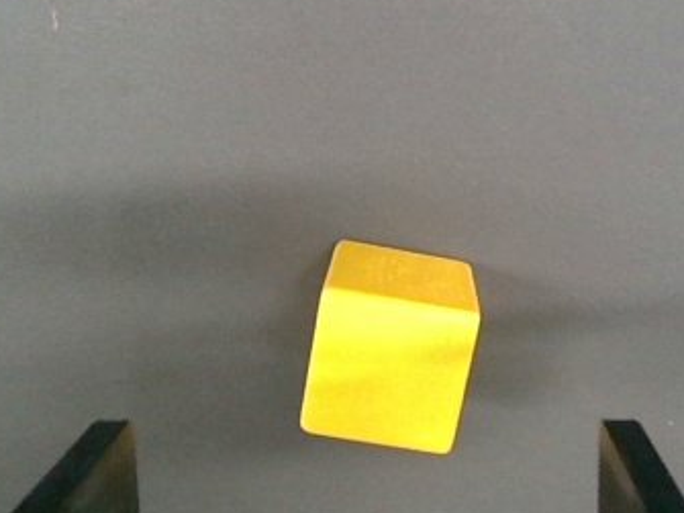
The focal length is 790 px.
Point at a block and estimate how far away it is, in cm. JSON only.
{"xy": [393, 346], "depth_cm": 24.2}
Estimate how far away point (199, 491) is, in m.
0.311
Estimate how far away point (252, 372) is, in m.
0.301
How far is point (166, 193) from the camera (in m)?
0.287
